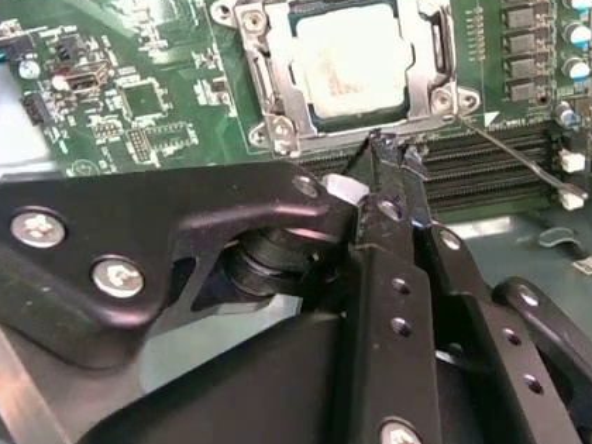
Measured from the camera, the surface at (582, 114) is 23.3 cm away.
The surface at (269, 4) has a depth from the camera of 21.4 cm.
A string stretched from the surface at (103, 47) to the surface at (147, 199) would measure 17.2 cm.
Of the surface at (103, 47) and the surface at (293, 346), the one farther from the camera is the surface at (103, 47).
Of the two, the surface at (147, 199) and the surface at (567, 82), the one nearest the camera is the surface at (147, 199).
The camera depth at the surface at (362, 93) is 22.9 cm.
